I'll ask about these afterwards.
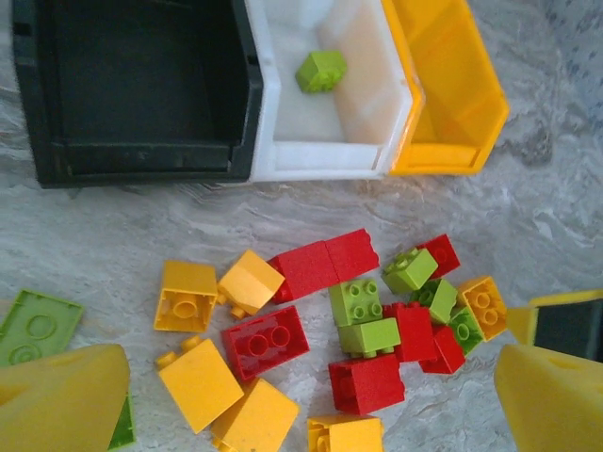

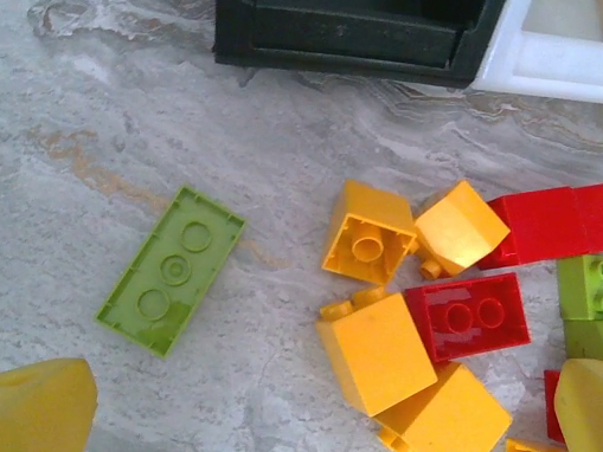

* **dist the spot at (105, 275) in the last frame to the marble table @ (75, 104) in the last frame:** 7.7 cm.
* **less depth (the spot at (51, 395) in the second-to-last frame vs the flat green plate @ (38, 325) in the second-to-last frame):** The spot at (51, 395) in the second-to-last frame.
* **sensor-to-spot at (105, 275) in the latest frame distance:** 19.7 cm.
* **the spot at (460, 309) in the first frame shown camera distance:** 31.0 cm.
